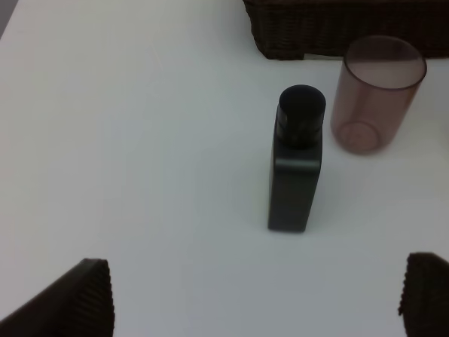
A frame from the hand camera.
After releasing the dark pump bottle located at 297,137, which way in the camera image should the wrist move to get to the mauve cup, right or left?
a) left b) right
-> b) right
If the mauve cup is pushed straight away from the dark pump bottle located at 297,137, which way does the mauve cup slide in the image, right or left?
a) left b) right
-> b) right
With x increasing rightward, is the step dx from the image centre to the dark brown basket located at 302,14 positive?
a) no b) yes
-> b) yes
